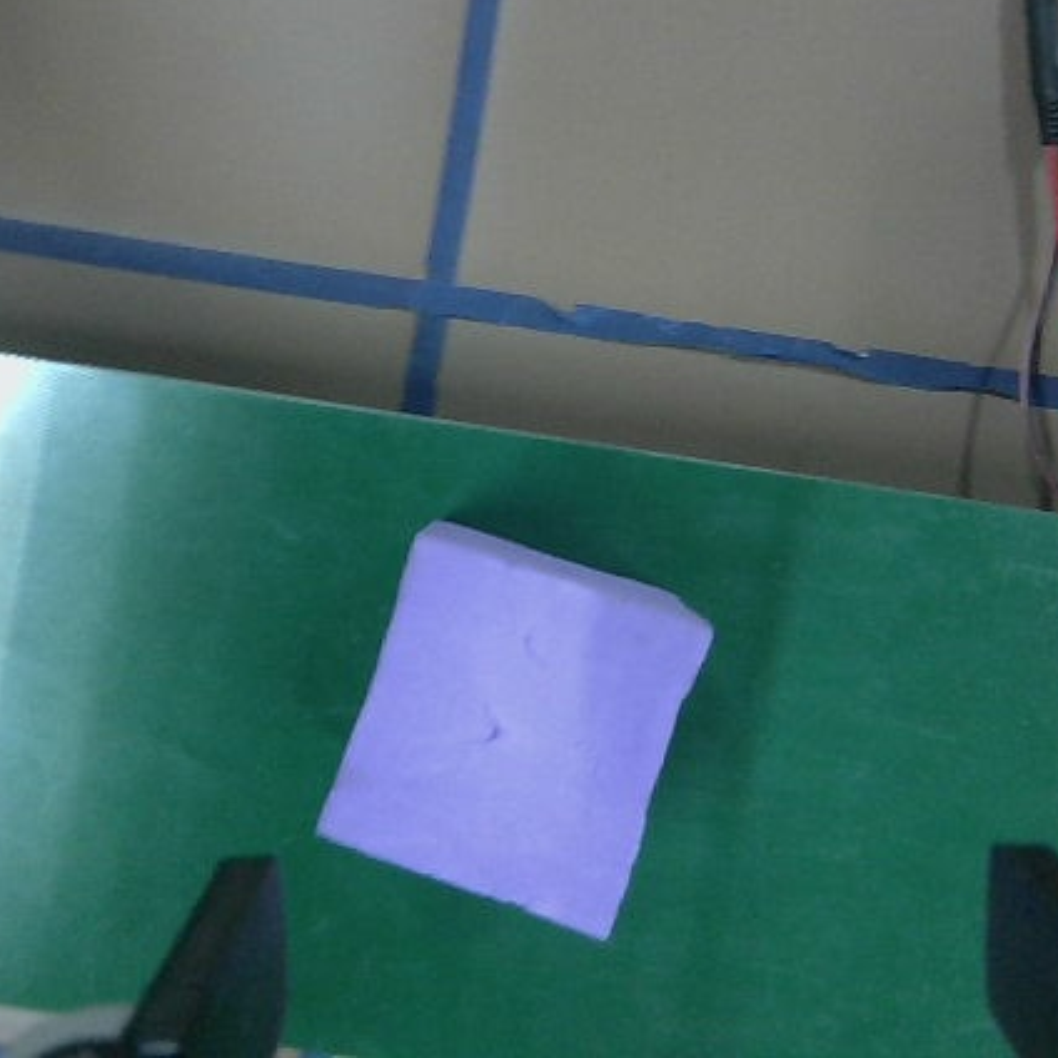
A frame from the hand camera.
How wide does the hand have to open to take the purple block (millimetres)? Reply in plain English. I'd put it at 63 millimeters.
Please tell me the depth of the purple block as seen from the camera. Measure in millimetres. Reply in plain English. About 244 millimeters.
